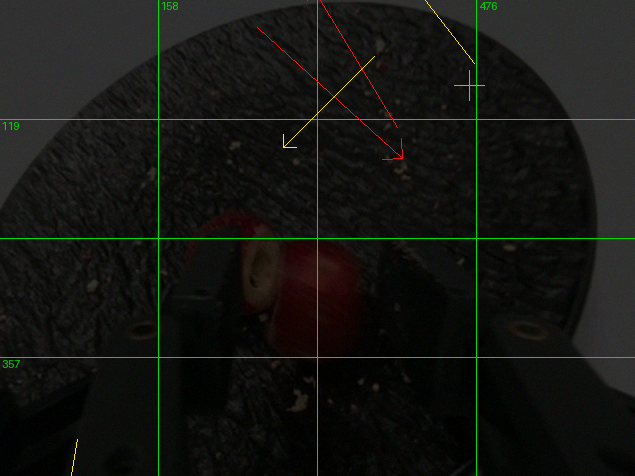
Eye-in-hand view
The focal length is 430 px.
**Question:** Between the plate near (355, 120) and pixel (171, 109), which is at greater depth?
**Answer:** pixel (171, 109)

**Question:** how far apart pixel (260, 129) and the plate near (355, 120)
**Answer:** ~3.9 cm

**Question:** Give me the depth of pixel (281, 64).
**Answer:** ~18.5 cm

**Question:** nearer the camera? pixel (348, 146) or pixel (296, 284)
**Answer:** pixel (296, 284)

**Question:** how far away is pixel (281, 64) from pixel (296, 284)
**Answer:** ~12.6 cm

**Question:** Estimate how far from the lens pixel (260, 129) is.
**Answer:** ~17.3 cm

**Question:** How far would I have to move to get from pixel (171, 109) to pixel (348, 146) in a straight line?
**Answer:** ~8.7 cm

